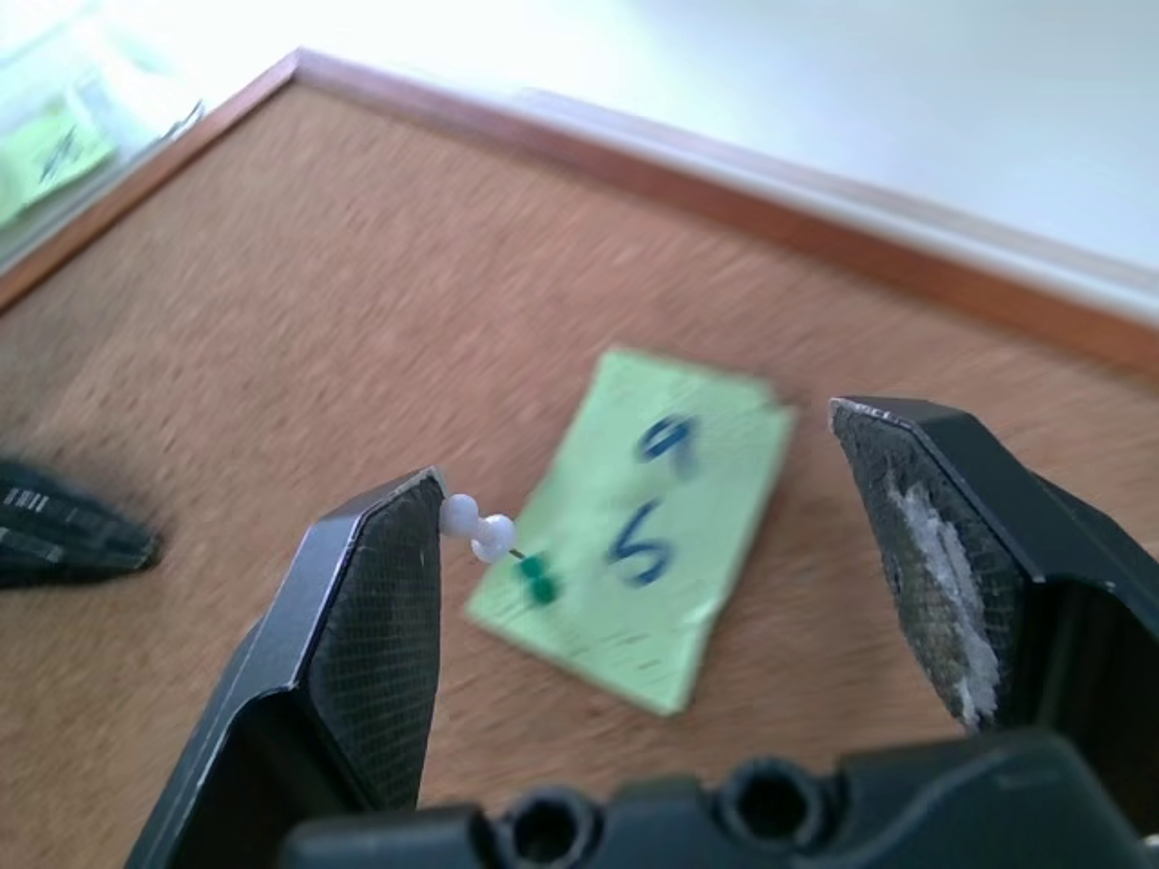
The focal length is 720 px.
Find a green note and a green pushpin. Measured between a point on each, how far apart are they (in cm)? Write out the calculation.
Green note: pixel (645, 507), depth ≈ 17.4 cm
Green pushpin: pixel (533, 565), depth ≈ 16.9 cm
Gap in the image plane ≈ 3.0 cm
Depth gap = 17.4 - 16.9 = 0.5 cm
Total distance = √(gap in the image plane² + depth gap²) = √(3.0² + 0.5²) = 3.0 cm
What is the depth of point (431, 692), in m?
0.090
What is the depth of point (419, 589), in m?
0.091
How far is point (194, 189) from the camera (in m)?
0.269
